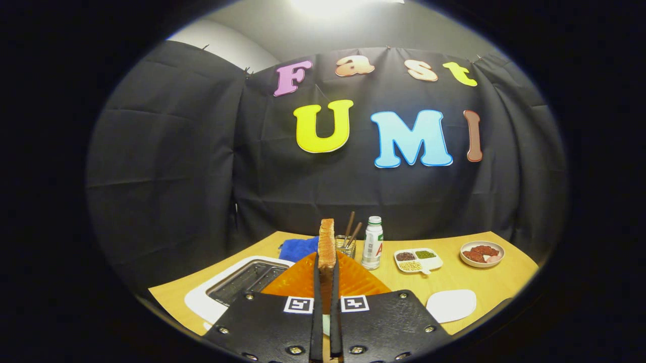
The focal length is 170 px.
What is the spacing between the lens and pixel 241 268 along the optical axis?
233 millimetres

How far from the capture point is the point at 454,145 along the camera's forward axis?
0.57 metres

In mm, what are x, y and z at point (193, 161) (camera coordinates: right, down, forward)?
(-749, -172, 684)

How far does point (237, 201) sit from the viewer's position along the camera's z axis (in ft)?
3.15

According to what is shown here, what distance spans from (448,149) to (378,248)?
583 millimetres

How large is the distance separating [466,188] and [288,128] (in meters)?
0.98

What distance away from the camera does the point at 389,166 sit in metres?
0.69

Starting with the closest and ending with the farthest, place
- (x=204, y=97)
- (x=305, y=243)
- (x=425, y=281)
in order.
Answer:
(x=425, y=281)
(x=305, y=243)
(x=204, y=97)

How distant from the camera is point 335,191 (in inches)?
30.23

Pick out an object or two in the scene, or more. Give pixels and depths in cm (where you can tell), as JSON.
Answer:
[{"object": "blue cloth", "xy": [298, 248], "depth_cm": 50.5}, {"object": "orange plate", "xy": [298, 280], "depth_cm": 9.1}, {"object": "white bottle", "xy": [373, 243], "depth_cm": 45.0}, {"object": "white tray", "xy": [451, 305]}, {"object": "white toaster", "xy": [237, 282]}]

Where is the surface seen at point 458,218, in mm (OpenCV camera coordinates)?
(629, 167, 606)

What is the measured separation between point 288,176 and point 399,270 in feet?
2.30

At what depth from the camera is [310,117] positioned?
79.3 centimetres

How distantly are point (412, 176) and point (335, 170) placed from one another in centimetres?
35.2

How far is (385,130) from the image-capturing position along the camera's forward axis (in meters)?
0.68

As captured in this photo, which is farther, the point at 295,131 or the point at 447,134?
the point at 295,131

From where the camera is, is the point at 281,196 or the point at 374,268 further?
the point at 281,196

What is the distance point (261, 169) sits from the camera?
88.8cm
